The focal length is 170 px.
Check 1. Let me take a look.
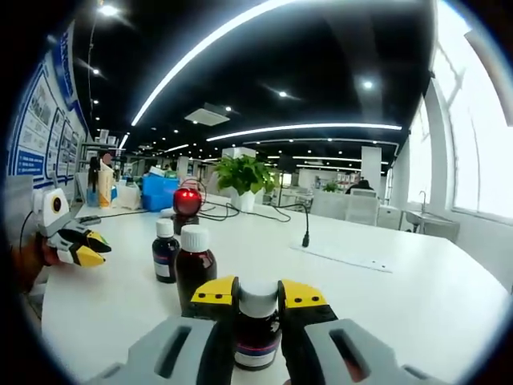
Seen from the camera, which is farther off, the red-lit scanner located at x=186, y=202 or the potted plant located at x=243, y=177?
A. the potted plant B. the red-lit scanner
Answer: A
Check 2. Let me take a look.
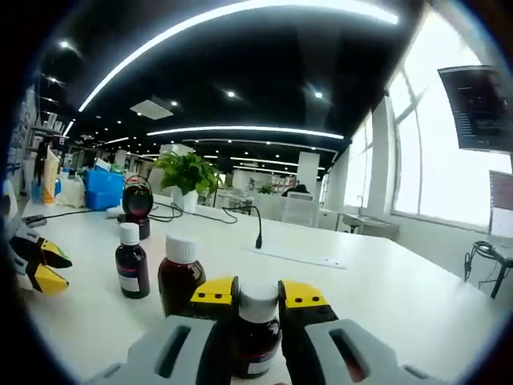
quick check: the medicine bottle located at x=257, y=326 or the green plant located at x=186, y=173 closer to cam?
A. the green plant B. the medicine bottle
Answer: B
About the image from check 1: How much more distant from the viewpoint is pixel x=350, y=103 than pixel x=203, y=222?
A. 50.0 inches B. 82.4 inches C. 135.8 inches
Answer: B
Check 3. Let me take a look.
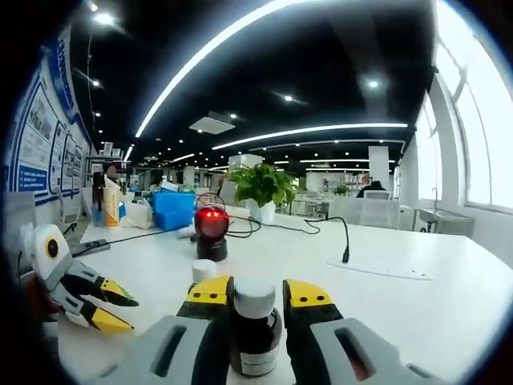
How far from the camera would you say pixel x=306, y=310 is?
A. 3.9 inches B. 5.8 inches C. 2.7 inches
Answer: C
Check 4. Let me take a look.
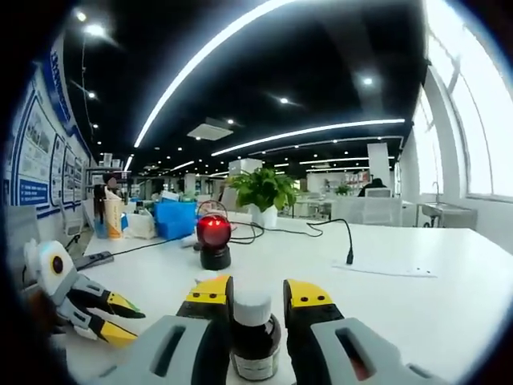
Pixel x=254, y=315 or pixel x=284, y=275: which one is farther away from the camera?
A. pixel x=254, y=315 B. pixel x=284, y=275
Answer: B
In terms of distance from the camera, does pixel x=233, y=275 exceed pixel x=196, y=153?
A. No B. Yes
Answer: A
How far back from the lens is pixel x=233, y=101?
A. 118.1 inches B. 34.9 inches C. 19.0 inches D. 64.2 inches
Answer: A
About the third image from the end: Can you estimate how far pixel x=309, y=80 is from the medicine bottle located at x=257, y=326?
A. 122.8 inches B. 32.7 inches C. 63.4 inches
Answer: A
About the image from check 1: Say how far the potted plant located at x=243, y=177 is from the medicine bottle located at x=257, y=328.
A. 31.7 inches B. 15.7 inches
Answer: A
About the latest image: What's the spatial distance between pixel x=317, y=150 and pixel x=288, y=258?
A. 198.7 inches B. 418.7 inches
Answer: A
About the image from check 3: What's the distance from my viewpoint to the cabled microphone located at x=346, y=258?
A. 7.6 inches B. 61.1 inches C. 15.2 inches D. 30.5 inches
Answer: C
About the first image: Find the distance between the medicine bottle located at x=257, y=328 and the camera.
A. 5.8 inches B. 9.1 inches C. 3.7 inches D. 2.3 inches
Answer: C
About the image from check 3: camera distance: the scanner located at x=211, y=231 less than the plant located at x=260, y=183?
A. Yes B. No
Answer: A
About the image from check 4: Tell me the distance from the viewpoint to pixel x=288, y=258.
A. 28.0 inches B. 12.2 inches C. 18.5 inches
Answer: C
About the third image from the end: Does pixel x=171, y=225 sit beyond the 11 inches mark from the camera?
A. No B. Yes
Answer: B
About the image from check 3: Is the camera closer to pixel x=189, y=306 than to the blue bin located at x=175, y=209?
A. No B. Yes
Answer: B
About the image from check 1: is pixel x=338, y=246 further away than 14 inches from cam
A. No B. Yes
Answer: B
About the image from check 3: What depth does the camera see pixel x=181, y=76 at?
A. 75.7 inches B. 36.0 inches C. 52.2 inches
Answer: A
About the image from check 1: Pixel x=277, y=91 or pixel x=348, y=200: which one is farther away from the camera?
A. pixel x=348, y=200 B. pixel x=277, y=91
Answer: B
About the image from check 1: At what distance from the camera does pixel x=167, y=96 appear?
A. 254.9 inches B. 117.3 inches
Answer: B
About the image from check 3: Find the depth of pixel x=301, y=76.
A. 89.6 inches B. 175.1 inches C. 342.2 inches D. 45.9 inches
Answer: A
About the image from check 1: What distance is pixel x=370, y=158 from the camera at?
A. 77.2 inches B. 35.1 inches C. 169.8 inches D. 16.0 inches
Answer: C
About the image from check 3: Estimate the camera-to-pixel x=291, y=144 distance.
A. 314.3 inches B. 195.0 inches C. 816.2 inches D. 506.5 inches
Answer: B
